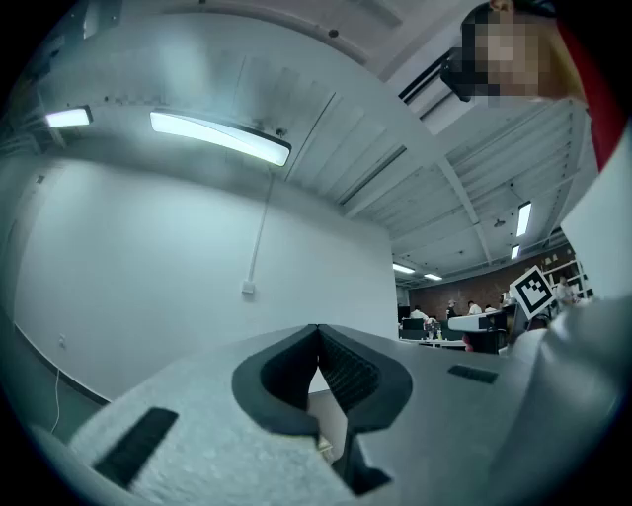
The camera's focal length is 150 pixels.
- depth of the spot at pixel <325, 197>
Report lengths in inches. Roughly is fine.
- 77 inches
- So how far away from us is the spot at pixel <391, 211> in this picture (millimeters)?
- 2167 millimeters
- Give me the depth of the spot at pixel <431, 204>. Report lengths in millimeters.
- 1864 millimeters
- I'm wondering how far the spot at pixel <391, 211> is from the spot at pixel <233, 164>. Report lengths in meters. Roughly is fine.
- 2.30 meters
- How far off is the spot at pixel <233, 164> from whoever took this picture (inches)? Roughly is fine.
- 57 inches
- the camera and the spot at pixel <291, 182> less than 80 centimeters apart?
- no
